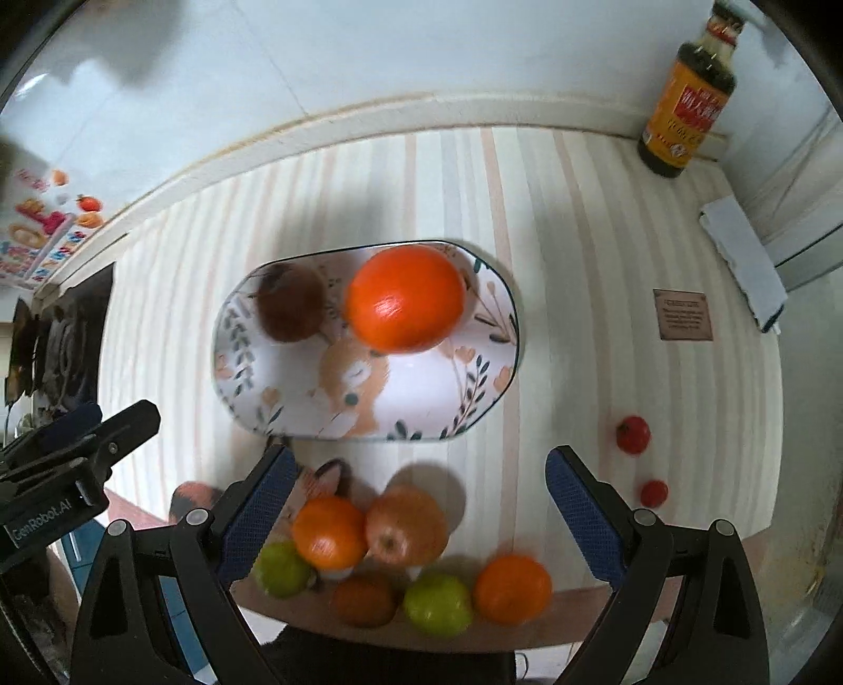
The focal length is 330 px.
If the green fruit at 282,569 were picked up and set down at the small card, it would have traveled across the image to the right.
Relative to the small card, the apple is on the left in the image.
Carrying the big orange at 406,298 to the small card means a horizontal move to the right in the frame.
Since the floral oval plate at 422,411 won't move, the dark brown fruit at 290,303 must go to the right in the image to meet it.
